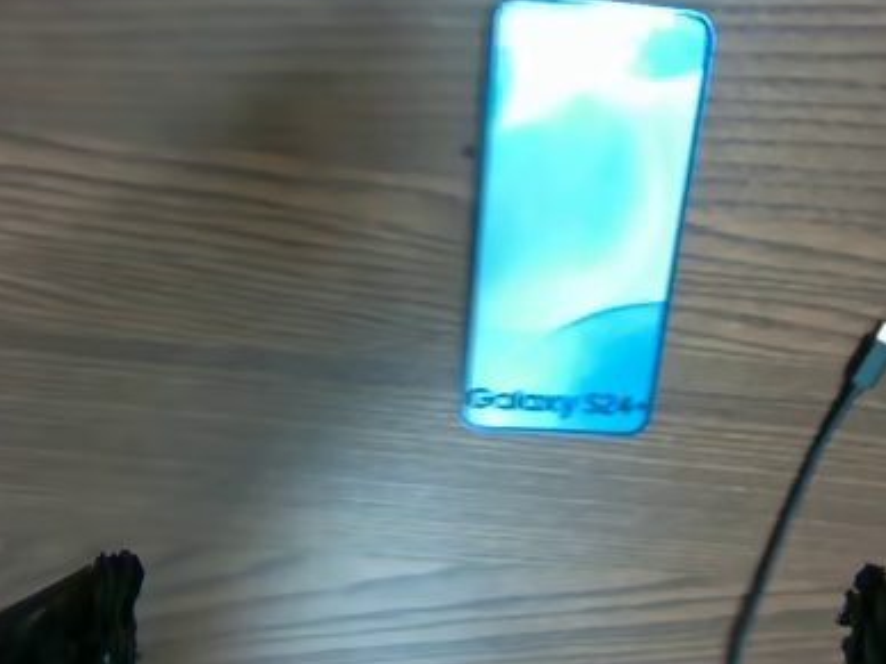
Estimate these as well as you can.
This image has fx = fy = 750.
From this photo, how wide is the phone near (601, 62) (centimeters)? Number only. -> 7
